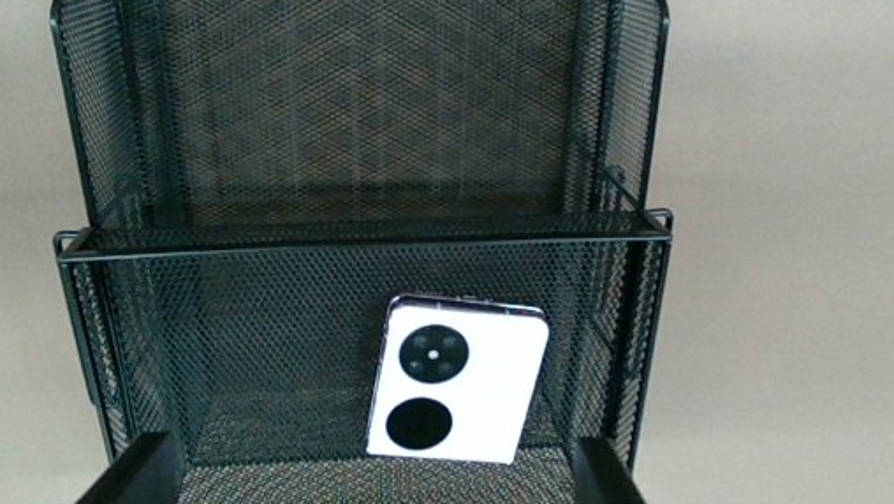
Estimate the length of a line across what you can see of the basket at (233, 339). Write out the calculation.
True size ≈ 24.9 cm
Edge pixels: (102, 418), (641, 402)
Size in pixels = √((641 − 102)² + (418 − 402)²) = 539 px
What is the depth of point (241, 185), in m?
0.42
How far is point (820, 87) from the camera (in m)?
0.43
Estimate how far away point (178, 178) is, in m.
0.41
